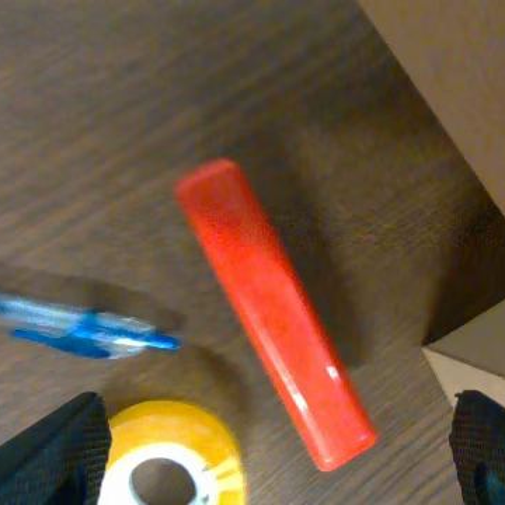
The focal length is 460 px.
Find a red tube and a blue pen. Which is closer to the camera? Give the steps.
Red tube: pixel (223, 211), depth ≈ 13.0 cm
Blue pen: pixel (90, 334), depth ≈ 15.1 cm
Comparison: 13.0 < 15.1
Closer to the camera: red tube
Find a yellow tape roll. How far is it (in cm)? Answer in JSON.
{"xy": [167, 429], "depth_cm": 14.6}
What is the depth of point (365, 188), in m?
0.177
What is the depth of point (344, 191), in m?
0.176
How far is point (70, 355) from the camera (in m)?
0.159
